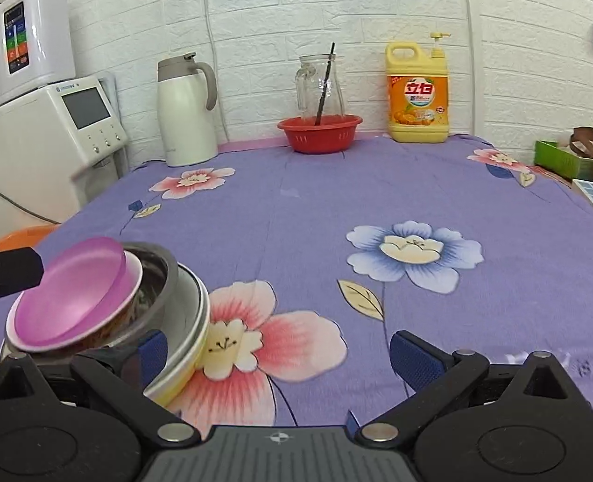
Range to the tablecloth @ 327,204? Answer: 18.2 in
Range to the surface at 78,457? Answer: 1.6 in
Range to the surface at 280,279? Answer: 12.5 in
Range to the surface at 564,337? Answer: 7.9 in
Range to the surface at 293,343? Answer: 9.6 in
